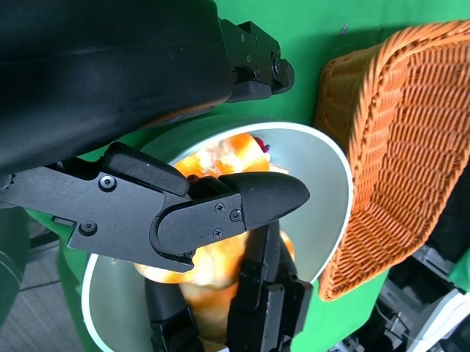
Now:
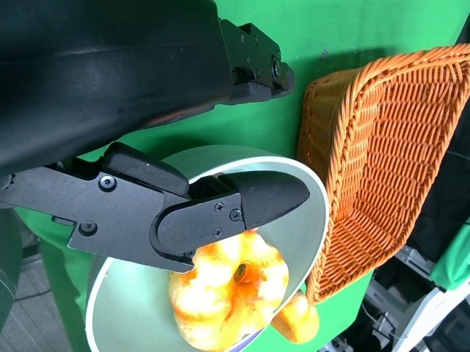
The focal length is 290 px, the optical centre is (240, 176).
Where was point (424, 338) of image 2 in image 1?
[440, 341]
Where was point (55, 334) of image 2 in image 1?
[67, 322]
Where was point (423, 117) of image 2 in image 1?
[452, 102]
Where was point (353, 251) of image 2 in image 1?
[369, 247]
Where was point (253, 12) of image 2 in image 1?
out of view
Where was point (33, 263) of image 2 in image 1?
[46, 251]
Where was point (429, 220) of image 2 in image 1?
[449, 217]
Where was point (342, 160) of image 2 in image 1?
[362, 144]
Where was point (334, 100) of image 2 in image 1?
[355, 77]
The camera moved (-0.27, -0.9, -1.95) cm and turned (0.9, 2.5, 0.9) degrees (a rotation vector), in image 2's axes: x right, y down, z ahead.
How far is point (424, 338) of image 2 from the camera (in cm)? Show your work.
In image 1: (440, 341)
Lens distortion: small
With the camera's turn undone = (440, 341) rotated by (-0.9, -2.5, -0.9) degrees = (426, 339)
Parallax in x = 426 − 424 = 2 px, too small to triangulate
Depth ≈ 153.1 cm
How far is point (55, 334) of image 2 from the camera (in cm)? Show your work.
In image 1: (67, 322)
Lens distortion: small
With the camera's turn undone = (67, 322) rotated by (-0.9, -2.5, -0.9) degrees = (50, 335)
Parallax in x = 50 − 55 = -5 px, too small to triangulate
Depth ≈ 110.6 cm
